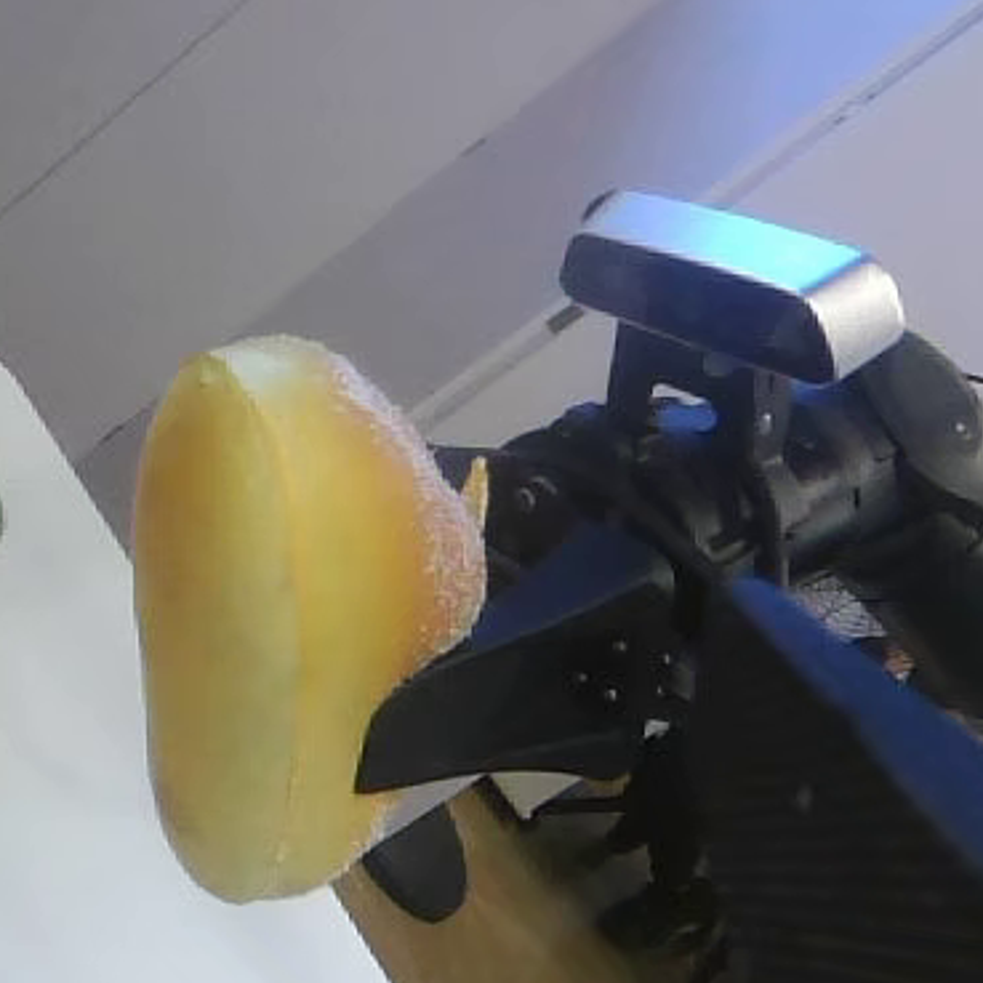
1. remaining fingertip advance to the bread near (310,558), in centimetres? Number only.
11.8
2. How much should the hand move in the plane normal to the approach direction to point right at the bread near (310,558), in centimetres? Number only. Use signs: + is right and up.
-0.3, -5.9
